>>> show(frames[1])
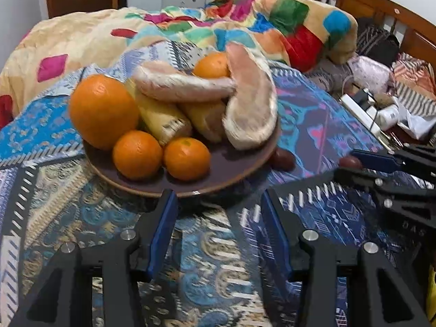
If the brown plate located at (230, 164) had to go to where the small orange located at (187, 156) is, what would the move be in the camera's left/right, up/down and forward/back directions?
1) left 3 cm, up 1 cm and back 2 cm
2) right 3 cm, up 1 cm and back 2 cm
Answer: 1) left 3 cm, up 1 cm and back 2 cm
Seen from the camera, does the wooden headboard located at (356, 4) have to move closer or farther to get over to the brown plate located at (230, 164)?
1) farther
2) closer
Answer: 2) closer
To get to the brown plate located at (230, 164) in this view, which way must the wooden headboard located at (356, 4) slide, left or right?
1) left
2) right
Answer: 1) left
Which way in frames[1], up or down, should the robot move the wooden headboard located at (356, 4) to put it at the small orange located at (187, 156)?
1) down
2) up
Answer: 1) down
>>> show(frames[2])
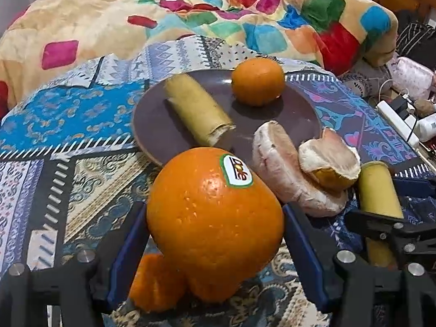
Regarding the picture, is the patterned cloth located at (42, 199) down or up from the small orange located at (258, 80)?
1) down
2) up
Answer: 1) down
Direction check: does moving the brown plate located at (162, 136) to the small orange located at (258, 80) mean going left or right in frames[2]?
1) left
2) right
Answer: 2) right
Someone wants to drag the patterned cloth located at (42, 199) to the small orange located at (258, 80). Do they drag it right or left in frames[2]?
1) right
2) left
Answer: 1) right
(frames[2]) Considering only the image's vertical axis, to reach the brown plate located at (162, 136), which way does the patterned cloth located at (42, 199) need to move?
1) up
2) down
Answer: 1) up
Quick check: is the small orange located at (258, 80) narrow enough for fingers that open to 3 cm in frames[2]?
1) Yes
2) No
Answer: 2) No
